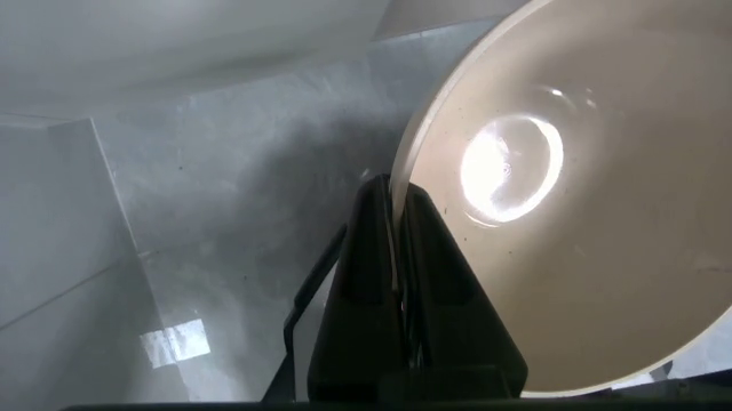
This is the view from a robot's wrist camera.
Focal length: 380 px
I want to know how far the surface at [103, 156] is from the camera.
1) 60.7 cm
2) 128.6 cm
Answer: 1)
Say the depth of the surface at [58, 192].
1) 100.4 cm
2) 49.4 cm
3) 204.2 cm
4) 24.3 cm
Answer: 2)
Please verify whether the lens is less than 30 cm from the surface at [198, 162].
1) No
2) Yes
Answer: 1)
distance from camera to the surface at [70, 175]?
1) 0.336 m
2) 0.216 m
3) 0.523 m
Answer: 3)
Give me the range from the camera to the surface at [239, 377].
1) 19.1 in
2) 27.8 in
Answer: 2)
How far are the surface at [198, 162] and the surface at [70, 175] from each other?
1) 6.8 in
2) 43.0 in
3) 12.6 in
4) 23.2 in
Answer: 1)
